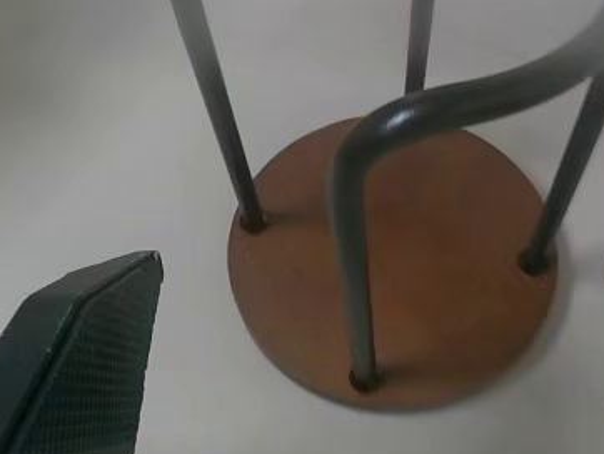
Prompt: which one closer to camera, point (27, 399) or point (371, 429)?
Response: Point (27, 399).

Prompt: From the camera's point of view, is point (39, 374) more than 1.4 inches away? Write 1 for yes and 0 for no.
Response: 1

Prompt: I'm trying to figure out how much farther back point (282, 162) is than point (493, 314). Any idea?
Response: 1.3 inches.

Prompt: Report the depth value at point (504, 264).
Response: 8.1 inches.

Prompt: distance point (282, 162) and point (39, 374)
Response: 6.8 inches.

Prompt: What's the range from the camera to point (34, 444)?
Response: 2.5 inches.

